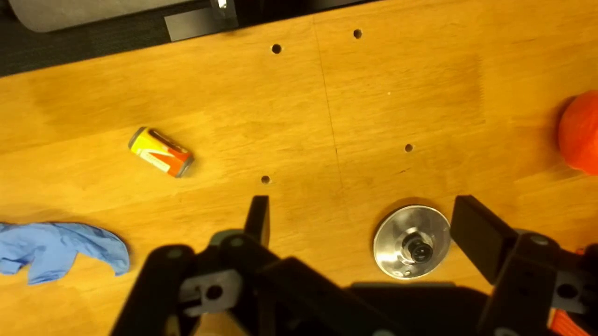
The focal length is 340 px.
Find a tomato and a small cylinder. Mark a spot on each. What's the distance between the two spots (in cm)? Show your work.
Tomato: at (581, 132), depth ≈ 34.8 cm
Small cylinder: at (161, 151), depth ≈ 31.9 cm
Gap across the image ≈ 41.4 cm
Depth gap = 34.8 - 31.9 = 2.9 cm
Total distance = √(gap across the image² + depth gap²) = √(41.4² + 2.9²) = 41.5 cm
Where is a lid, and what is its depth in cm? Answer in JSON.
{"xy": [412, 242], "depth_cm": 39.7}
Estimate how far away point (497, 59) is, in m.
0.362
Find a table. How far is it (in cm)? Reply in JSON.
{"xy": [224, 102], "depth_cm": 34.2}
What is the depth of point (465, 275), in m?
0.429
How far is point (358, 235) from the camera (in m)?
0.398
